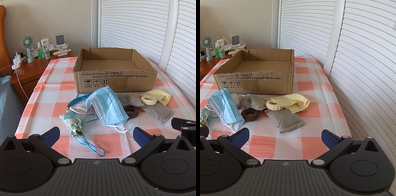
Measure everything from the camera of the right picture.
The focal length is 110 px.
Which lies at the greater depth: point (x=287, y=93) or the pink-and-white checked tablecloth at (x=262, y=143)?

Point (x=287, y=93), I'd say.

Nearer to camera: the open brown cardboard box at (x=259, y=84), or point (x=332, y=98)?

The open brown cardboard box at (x=259, y=84) is closer to the camera.

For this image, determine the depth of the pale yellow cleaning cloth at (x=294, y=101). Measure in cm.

I'd say 29.2 cm.

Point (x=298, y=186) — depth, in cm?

3.8 cm or so.

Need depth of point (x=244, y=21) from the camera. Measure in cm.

Somewhere near 77.4 cm.

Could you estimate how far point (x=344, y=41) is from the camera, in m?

Roughly 0.374 m.

